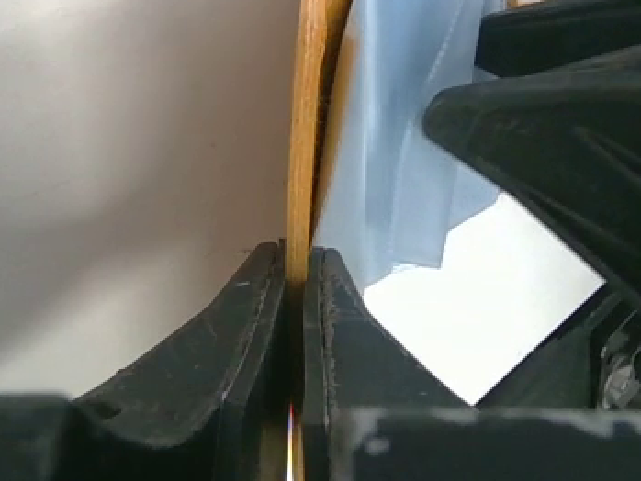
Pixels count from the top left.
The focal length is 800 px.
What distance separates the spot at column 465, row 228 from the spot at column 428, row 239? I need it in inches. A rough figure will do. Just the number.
2
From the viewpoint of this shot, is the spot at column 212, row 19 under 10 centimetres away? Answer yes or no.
No.
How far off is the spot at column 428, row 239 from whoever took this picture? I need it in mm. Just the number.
213
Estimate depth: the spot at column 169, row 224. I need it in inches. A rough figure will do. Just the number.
7
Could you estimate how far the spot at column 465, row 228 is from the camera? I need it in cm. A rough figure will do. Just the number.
27
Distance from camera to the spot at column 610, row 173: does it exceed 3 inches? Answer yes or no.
Yes.
